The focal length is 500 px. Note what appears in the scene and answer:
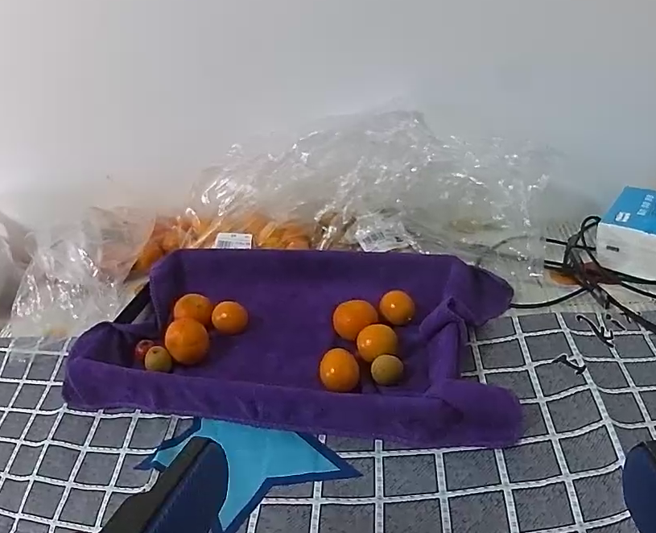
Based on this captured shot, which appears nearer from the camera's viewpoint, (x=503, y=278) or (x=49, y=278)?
(x=503, y=278)

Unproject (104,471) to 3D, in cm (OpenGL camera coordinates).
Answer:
(-18.9, -15.8, -35.0)

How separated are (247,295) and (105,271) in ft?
0.599

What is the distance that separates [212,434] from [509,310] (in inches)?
11.70

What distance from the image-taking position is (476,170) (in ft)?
1.687

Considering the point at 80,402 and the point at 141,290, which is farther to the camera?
the point at 141,290

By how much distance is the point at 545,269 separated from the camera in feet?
1.667

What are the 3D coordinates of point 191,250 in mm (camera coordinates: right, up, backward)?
(-163, 20, -573)

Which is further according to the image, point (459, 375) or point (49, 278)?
point (49, 278)

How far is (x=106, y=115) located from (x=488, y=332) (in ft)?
1.956

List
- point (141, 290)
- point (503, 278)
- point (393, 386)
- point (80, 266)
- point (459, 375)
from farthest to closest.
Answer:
1. point (80, 266)
2. point (141, 290)
3. point (503, 278)
4. point (393, 386)
5. point (459, 375)

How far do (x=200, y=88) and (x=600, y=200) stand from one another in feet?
1.849

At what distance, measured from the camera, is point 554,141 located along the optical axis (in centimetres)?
58.0

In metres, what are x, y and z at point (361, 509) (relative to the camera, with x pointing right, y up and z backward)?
(0.017, -0.158, -0.297)

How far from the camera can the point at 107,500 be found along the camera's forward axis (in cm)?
32.2

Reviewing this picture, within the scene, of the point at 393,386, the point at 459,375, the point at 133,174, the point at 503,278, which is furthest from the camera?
the point at 133,174

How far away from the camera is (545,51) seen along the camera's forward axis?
529 mm

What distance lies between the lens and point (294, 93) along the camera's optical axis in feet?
1.995

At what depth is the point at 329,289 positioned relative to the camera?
0.519 metres

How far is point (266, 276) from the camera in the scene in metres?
0.543

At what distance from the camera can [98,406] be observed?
16.14 inches

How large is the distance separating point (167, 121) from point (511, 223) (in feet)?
1.561

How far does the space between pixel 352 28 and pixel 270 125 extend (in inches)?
6.43
